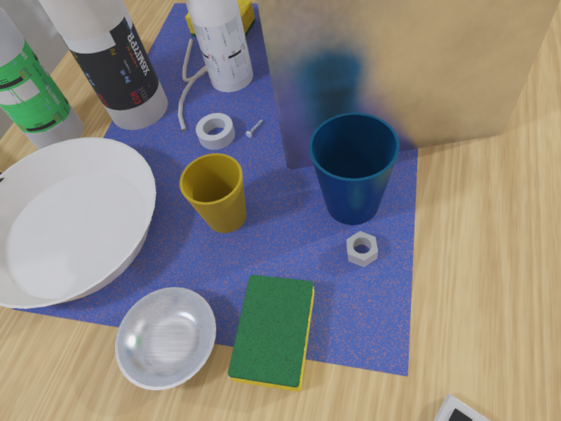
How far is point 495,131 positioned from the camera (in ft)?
1.85

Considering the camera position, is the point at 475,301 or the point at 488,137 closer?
the point at 475,301

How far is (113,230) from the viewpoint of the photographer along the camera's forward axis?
0.56 m

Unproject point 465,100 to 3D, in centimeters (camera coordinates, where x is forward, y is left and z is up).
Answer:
(51.3, -21.4, 12.7)

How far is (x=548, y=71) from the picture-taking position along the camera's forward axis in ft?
2.04

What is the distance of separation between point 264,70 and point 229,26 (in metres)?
0.12

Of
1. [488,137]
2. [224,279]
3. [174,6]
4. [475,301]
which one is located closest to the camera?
[475,301]

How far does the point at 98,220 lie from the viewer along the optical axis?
571 millimetres

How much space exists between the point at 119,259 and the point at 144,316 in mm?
89

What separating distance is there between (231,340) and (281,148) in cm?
26.5

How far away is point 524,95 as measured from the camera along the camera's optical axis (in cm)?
60.3

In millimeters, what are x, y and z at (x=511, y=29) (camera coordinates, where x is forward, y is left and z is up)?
(438, -228, 179)

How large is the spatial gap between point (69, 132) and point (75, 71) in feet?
0.56

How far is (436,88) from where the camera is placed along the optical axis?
492mm

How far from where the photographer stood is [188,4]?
0.58m

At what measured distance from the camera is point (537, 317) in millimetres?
443

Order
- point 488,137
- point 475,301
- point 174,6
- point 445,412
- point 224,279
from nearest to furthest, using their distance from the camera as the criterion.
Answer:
point 445,412 → point 475,301 → point 224,279 → point 488,137 → point 174,6

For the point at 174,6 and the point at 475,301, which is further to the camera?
the point at 174,6

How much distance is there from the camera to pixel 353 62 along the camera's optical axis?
451 mm

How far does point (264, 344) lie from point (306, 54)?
0.944 ft

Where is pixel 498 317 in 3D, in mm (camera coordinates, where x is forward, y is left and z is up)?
(448, -219, -108)

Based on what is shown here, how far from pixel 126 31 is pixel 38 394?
1.407ft
